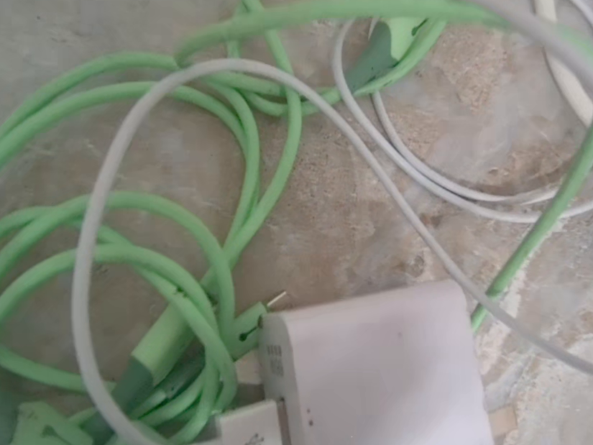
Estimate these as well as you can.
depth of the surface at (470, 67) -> Roughly 0.152 metres from the viewpoint.
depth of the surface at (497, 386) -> Roughly 0.152 metres from the viewpoint.
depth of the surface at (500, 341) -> Roughly 0.153 metres from the viewpoint.
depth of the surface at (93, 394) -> Roughly 0.117 metres from the viewpoint.
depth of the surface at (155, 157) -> Roughly 0.131 metres from the viewpoint.
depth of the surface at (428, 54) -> Roughly 0.149 metres from the viewpoint.
